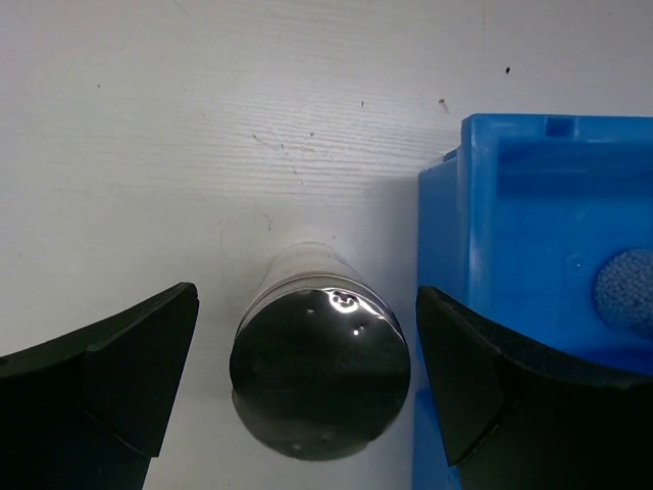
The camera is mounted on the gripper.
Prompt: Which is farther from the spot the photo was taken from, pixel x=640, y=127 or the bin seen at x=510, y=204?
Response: The bin seen at x=510, y=204 is deeper.

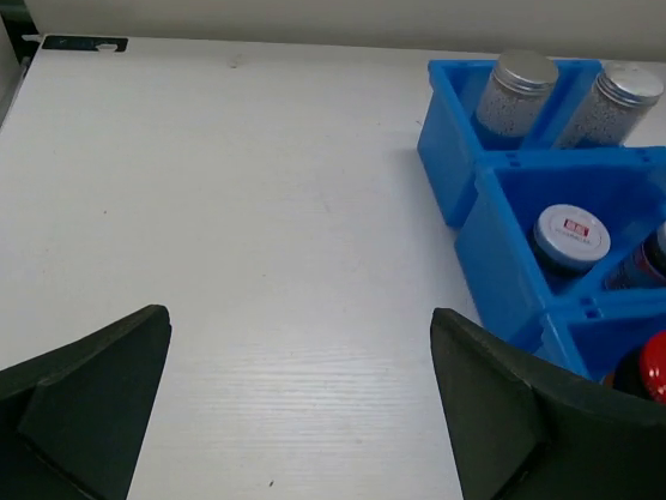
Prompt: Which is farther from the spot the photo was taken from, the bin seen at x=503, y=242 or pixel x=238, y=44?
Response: Pixel x=238, y=44 is deeper.

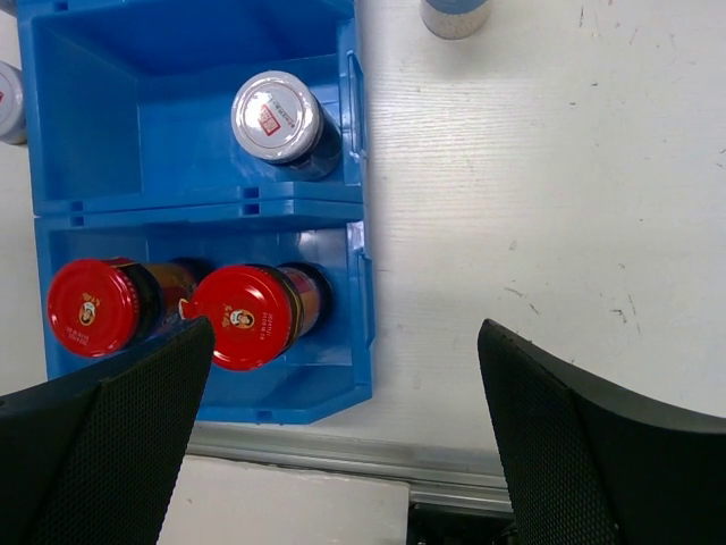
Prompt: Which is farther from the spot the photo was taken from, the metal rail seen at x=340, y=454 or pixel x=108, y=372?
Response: The metal rail seen at x=340, y=454 is deeper.

